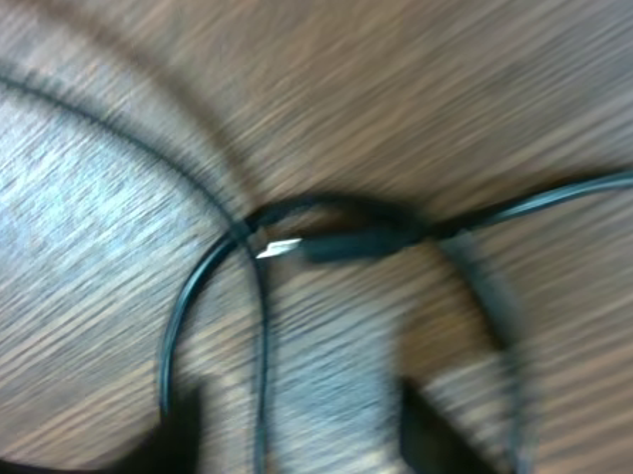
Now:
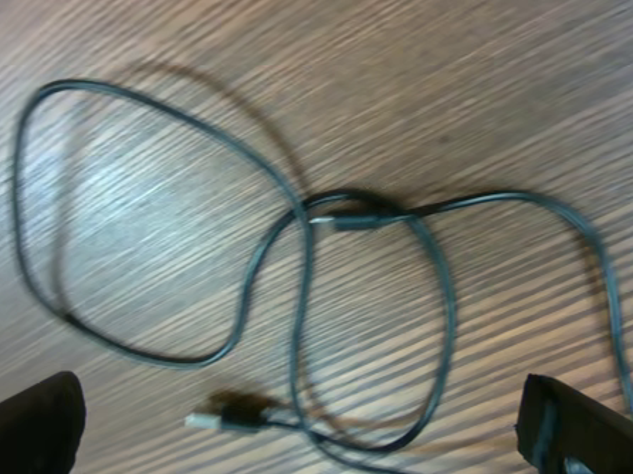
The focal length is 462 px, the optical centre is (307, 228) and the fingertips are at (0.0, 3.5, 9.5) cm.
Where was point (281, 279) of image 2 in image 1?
[225, 349]
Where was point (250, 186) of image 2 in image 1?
[148, 197]
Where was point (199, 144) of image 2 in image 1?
[45, 128]
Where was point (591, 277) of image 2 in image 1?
out of view
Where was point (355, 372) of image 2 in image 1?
out of view
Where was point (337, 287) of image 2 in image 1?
[321, 357]
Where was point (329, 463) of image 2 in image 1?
out of view
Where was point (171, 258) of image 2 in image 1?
[38, 326]
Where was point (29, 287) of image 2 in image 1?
out of view
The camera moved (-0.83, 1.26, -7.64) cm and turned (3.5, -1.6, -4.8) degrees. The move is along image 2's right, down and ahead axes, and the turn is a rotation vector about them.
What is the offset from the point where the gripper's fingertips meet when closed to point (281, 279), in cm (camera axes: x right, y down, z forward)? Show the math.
Match in image 1: (225, 349)
Lens distortion: small
With the camera's turn undone = (225, 349) rotated by (-3.5, 1.6, 4.8) degrees = (226, 372)
Disparity in y = 372 − 279 = 93 px
Pixels from centre = 372 − 228 = 144 px
Depth = (focal length × move down − pixels from centre × move ahead) ÷ disparity = (462 × 1.26 − 144 × (-7.64)) ÷ 93 = (582.12 − (-1100.16)) ÷ 93 = 1682.28 ÷ 93 = 18.1 cm
Right of the camera = (x − centre x) × depth ÷ focal length = (281 − 307) × 18.1 ÷ 462 = -1.0 cm
Down from the camera = (y − centre y) × depth ÷ focal length = (279 − 228) × 18.1 ÷ 462 = 2.0 cm
From the fingertips = (right, down, depth) − fingertips = (-1.0, 2.0, 18.1) − (0.0, 3.5, 9.5) = (-1.0, -1.5, 8.6) cm
Between the fingers? no
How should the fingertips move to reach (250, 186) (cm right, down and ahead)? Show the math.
Match in image 1: (148, 197)
Lens distortion: small
With the camera's turn undone = (148, 197) rotated by (-3.5, 1.6, 4.8) degrees = (165, 213)
Disparity in x = 165 − 250 = -85 px
Pixels from centre = 165 − 307 = -142 px
Depth = (focal length × move right − pixels from centre × move ahead) ÷ disparity = (462 × (-0.83) − (-142) × (-7.64)) ÷ (-85) = (-383.46 − 1084.88) ÷ (-85) = -1468.34 ÷ (-85) = 17.3 cm
Right of the camera = (x − centre x) × depth ÷ focal length = (250 − 307) × 17.3 ÷ 462 = -2.1 cm
Down from the camera = (y − centre y) × depth ÷ focal length = (186 − 228) × 17.3 ÷ 462 = -1.6 cm
From the fingertips = (right, down, depth) − fingertips = (-2.1, -1.6, 17.3) − (0.0, 3.5, 9.5) = (-2.1, -5.1, 7.8) cm
Between the fingers? no
